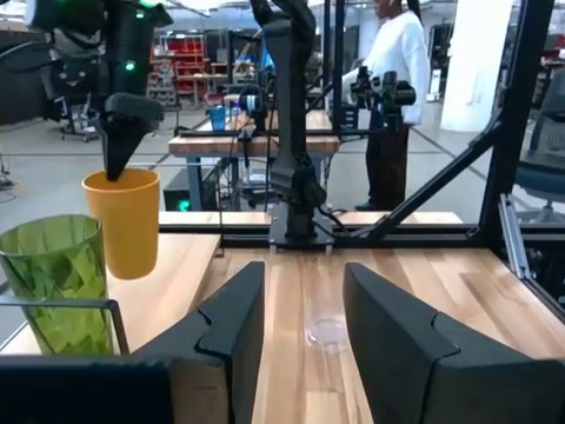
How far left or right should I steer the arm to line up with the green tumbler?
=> 0.212 m to the left
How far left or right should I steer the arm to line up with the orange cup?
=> 0.180 m to the left
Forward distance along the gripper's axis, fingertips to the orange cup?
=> 0.308 m
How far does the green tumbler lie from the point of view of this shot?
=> 0.325 m
